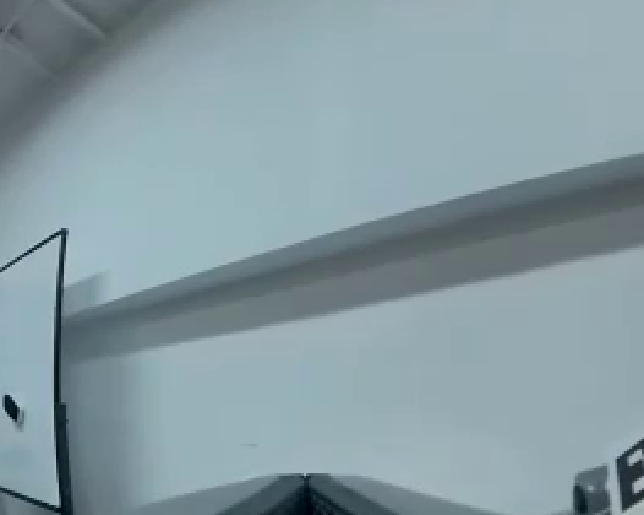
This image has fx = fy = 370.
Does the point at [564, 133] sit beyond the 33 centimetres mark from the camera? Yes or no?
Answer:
Yes.
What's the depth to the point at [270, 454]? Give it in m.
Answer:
0.950 metres.
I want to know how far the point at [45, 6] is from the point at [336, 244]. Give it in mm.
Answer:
2058 millimetres.
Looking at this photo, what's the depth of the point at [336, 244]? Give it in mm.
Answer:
951 millimetres.
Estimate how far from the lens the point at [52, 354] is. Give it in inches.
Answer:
37.5 inches.
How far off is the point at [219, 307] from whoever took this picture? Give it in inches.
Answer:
44.8 inches.
